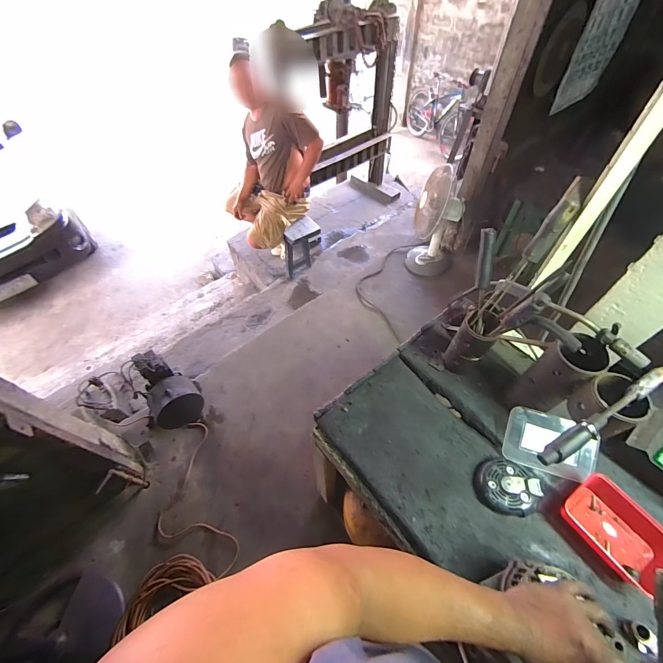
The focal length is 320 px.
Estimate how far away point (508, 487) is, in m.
0.647
